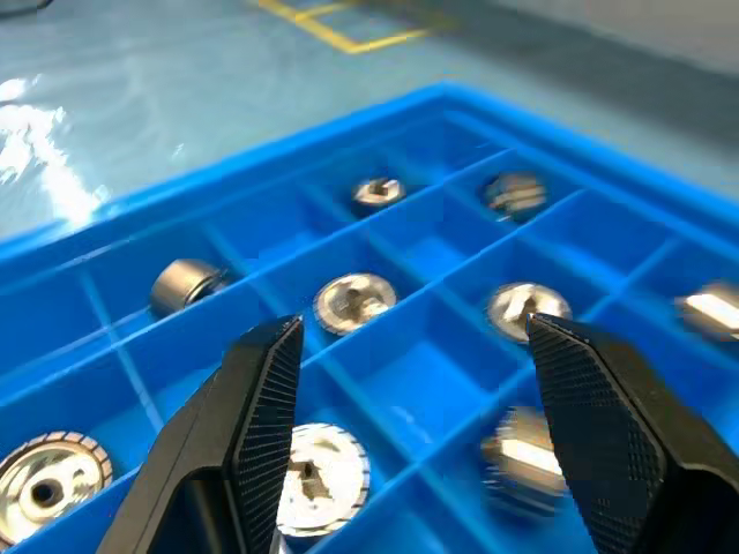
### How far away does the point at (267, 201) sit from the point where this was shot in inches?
It's about 9.1 in away.

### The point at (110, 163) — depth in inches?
Its depth is about 12.9 in.

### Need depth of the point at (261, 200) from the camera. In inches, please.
Maybe 9.0 in.

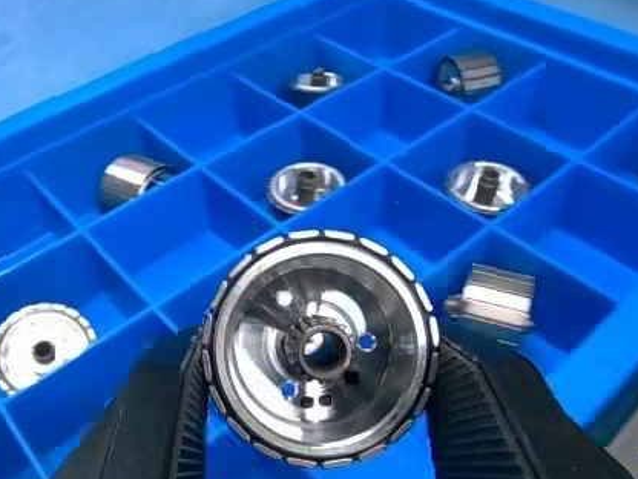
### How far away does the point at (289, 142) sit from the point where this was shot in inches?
It's about 10.8 in away.

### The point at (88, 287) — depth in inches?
Its depth is about 9.1 in.

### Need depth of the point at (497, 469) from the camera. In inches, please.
Maybe 2.7 in.

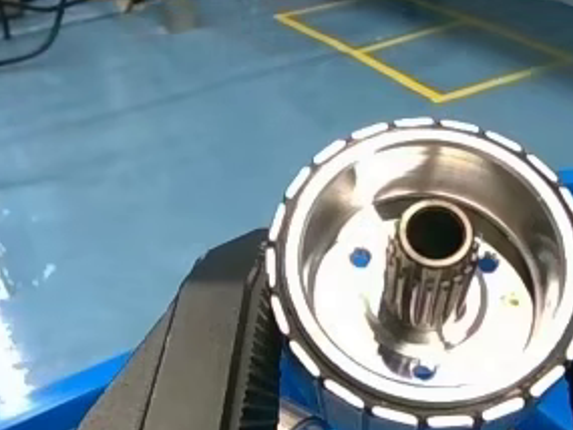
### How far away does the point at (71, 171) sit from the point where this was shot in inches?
It's about 21.8 in away.

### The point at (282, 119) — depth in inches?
Its depth is about 23.6 in.

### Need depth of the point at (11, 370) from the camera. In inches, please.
Maybe 15.1 in.

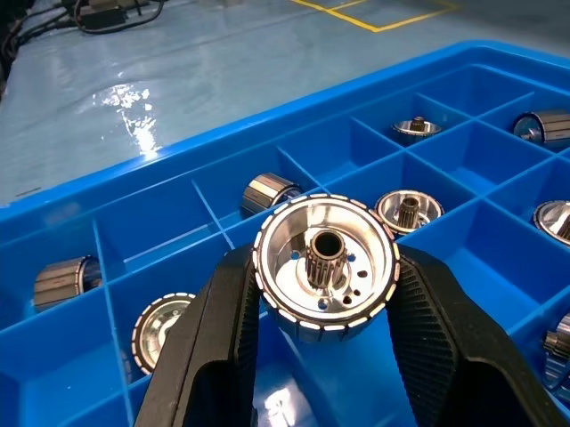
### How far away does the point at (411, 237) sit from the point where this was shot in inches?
It's about 6.0 in away.

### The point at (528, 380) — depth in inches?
Its depth is about 2.2 in.

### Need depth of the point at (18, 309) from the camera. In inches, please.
Maybe 7.0 in.

